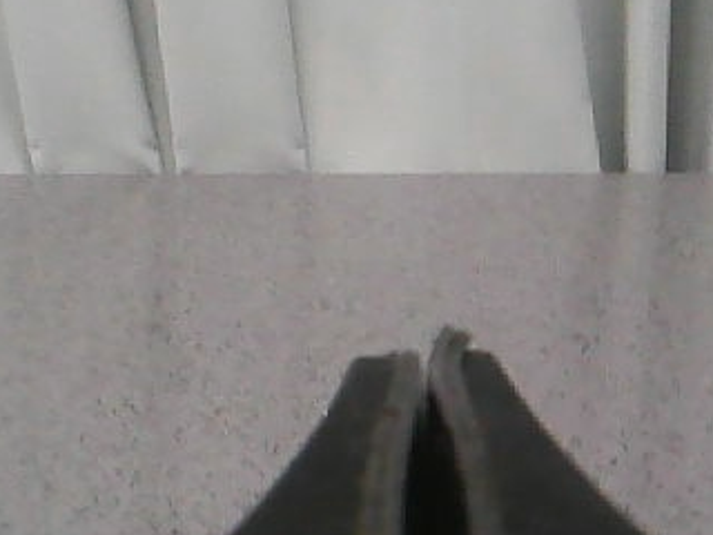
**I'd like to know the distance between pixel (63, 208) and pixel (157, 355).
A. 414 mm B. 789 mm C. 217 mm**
C

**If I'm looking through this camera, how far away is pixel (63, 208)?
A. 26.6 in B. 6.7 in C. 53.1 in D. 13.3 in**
A

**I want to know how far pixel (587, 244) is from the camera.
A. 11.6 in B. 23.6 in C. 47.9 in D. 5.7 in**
B

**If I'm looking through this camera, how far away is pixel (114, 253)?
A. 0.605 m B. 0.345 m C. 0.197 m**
A

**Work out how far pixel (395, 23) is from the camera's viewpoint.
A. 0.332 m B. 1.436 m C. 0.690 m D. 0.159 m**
C

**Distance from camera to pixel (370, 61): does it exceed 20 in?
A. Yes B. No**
A

